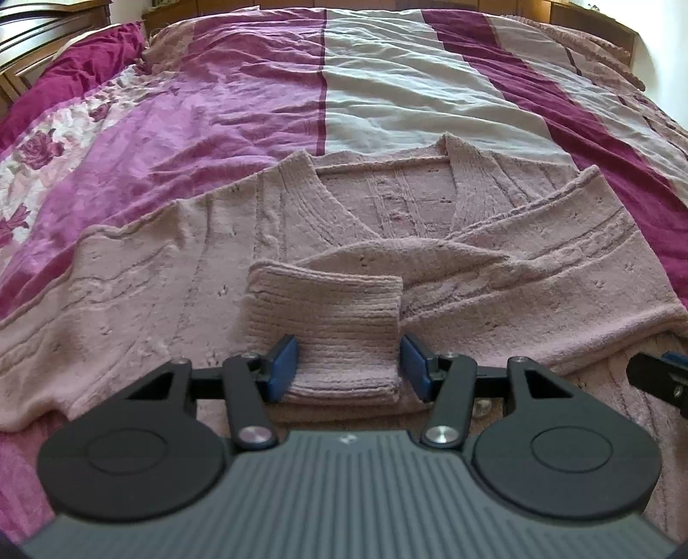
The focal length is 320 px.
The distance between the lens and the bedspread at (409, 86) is forty-two centimetres.
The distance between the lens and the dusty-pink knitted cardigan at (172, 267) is twenty-two centimetres.
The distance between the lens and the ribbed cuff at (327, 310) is sixteen centimetres.
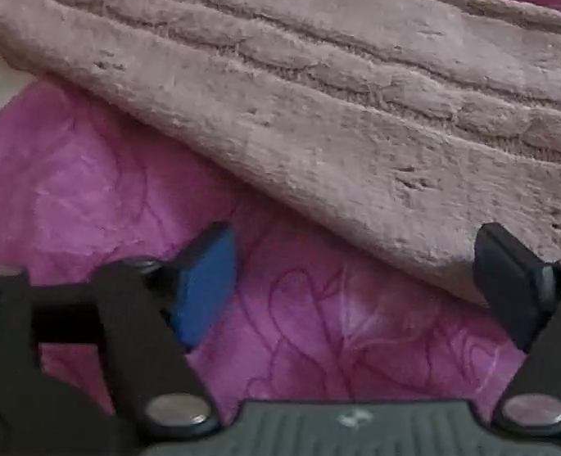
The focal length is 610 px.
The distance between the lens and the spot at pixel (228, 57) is nineteen centimetres.
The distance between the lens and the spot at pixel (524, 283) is ten centimetres.
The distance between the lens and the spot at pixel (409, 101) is nineteen centimetres.
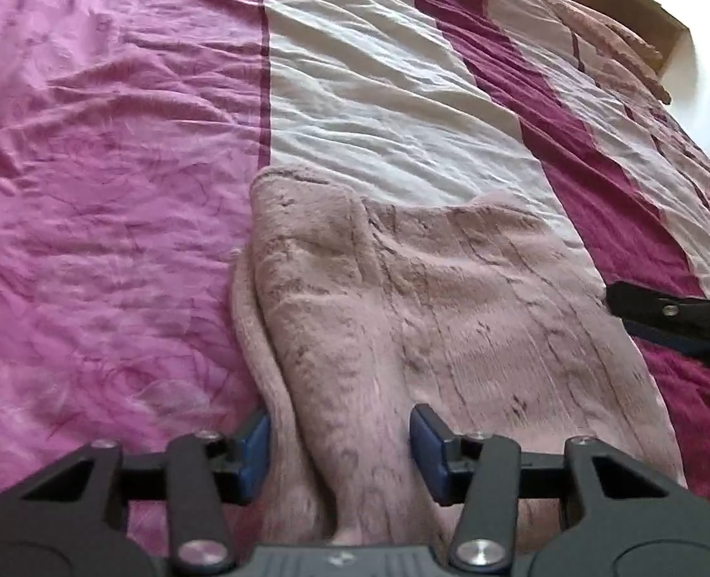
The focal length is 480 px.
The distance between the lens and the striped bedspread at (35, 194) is twenty-five centimetres.
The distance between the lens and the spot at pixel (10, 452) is fifteen centimetres.
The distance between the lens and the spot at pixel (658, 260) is forty-four centimetres.
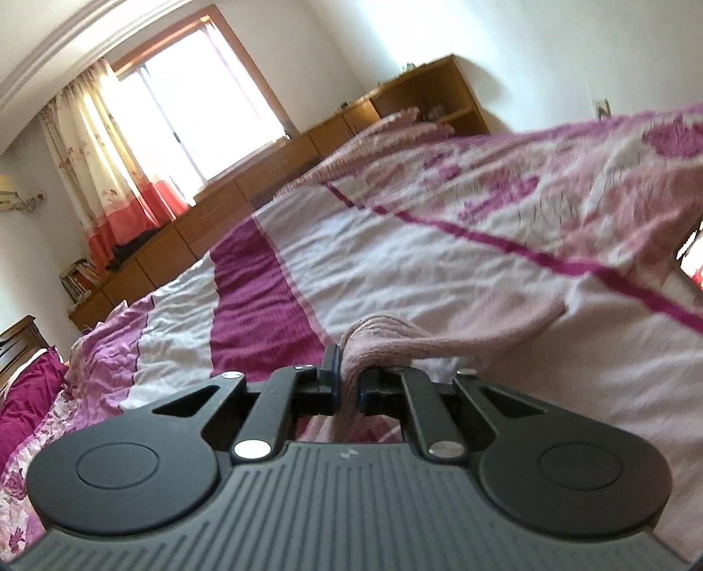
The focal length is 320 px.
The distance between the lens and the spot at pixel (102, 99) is one hundred eighty-one centimetres.
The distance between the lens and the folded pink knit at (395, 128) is ninety-four centimetres.
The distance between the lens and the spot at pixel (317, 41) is two hundred forty-four centimetres.
